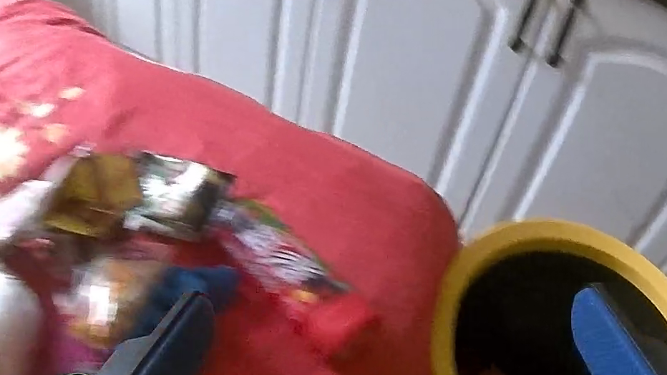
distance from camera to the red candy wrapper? 17.8 centimeters.
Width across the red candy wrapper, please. 2.8 centimeters.
